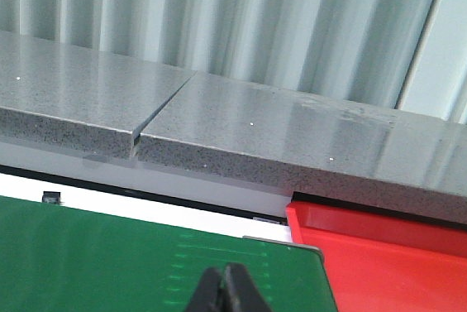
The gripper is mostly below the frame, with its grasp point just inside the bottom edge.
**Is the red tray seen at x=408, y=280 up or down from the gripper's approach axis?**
down

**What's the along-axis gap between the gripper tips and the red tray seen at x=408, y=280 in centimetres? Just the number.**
32.6

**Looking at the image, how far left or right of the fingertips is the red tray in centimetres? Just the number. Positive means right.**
21.9

